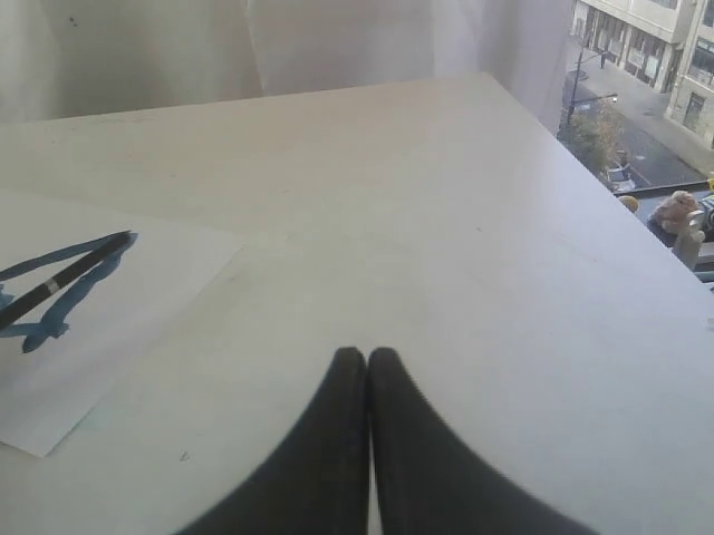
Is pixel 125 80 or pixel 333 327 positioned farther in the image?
pixel 125 80

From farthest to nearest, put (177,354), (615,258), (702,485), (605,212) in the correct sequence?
(605,212)
(615,258)
(177,354)
(702,485)

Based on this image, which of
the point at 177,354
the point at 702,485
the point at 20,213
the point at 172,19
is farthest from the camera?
the point at 172,19

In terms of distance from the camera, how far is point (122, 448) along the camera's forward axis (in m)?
0.29

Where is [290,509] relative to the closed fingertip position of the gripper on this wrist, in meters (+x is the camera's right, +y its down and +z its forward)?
(-0.009, -0.003, -0.056)

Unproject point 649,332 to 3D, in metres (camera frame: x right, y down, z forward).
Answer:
(0.178, 0.054, 0.335)

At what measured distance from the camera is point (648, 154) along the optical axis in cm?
228.8

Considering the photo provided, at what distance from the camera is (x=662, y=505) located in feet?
0.81

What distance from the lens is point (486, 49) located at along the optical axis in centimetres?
78.0

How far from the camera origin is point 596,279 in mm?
378

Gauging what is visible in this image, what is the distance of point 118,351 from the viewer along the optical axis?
1.155ft

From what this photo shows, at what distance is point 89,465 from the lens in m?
0.28

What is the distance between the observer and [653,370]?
12.25 inches

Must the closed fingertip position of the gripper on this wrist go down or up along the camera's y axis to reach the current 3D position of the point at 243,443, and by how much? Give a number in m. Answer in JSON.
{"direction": "down", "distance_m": 0.071}

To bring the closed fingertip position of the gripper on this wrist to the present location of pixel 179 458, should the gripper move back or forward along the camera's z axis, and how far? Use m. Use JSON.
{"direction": "forward", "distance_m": 0.165}

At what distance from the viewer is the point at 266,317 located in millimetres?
368

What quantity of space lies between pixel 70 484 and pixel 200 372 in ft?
0.28

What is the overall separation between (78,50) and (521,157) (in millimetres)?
580

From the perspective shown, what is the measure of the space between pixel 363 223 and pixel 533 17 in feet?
1.61

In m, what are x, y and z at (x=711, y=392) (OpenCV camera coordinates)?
(0.190, 0.080, 0.296)

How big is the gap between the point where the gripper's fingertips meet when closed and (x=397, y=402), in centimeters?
3.0

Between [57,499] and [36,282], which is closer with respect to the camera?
[57,499]

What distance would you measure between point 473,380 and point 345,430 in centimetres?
24.4

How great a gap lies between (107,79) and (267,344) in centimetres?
56.5

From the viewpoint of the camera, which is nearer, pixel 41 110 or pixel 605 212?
pixel 605 212

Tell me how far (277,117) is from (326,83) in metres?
0.15

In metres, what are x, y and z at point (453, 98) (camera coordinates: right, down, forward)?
(0.119, -0.177, 0.671)
